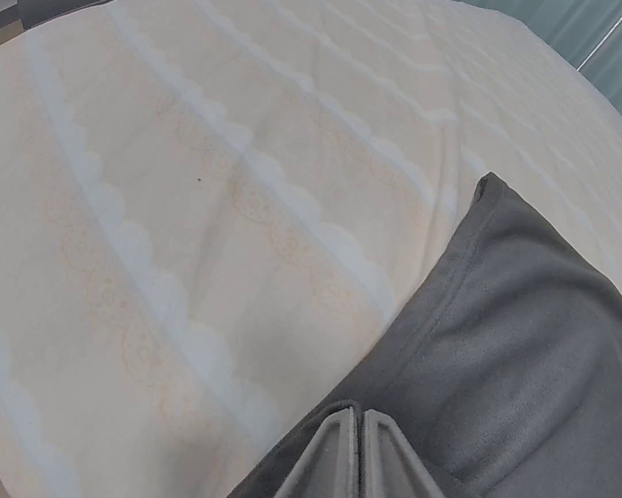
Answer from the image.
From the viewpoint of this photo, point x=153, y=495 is 0.081 m away.
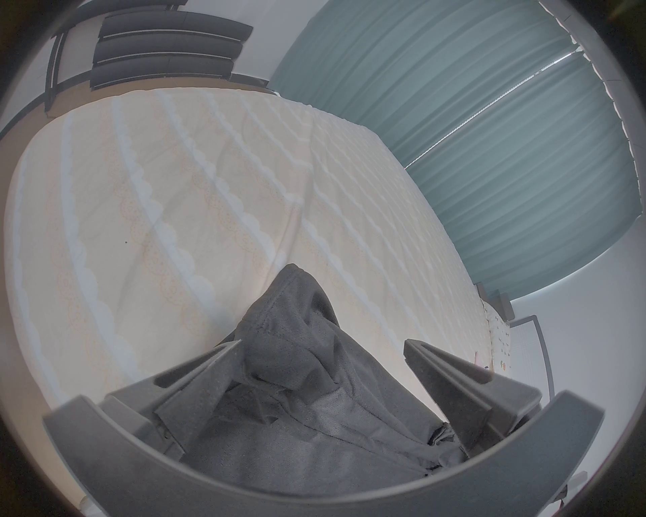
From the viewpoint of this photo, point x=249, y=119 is 0.250 m away.
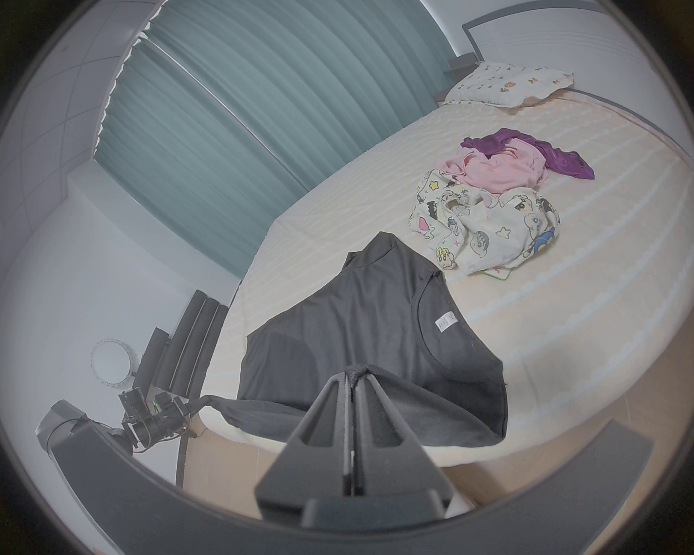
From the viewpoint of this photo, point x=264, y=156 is 1.368 m away.
